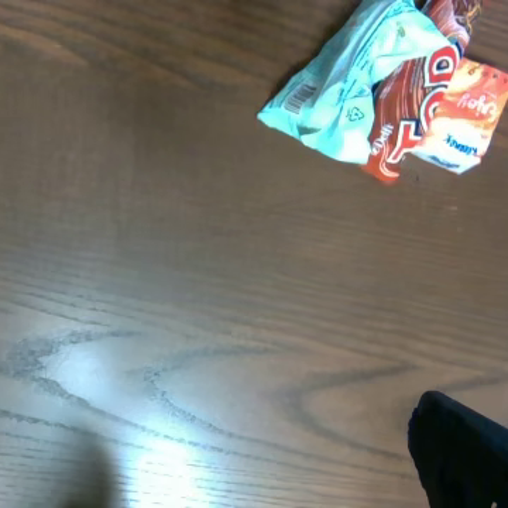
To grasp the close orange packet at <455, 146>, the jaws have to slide right.
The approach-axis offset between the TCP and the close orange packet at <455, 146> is 0.246 m.
